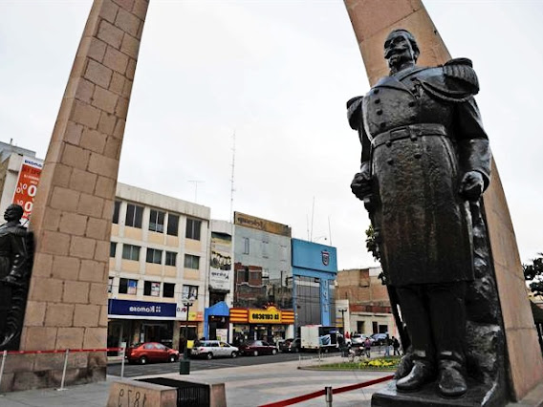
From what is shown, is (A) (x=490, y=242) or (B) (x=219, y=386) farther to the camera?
(B) (x=219, y=386)

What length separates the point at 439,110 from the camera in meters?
3.13

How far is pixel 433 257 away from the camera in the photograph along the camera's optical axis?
9.26 ft

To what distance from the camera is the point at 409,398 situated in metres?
2.77

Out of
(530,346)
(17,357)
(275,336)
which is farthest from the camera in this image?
(275,336)

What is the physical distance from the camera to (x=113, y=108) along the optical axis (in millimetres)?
9828

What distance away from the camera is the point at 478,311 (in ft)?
10.5

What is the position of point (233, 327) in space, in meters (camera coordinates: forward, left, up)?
(33.98, 3.22, -10.50)

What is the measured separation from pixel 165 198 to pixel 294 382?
871 inches

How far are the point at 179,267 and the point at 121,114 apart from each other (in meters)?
22.5

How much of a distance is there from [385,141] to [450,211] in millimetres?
705

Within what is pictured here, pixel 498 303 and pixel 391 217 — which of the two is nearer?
pixel 391 217

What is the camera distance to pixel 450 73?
315 cm

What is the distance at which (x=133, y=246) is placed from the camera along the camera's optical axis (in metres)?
28.8

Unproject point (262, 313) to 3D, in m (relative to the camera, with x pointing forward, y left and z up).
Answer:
(36.24, 0.84, -9.97)

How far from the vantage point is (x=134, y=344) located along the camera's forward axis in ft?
84.2

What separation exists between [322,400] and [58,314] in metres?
5.61

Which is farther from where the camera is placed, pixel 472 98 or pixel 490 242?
pixel 490 242

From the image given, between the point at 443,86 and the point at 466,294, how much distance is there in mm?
1618

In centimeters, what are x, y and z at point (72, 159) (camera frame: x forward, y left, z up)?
(890, 448, 100)

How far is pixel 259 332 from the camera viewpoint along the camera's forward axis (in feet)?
119

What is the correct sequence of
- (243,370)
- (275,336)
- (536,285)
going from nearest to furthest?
(243,370) → (536,285) → (275,336)

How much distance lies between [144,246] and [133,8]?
21316 millimetres
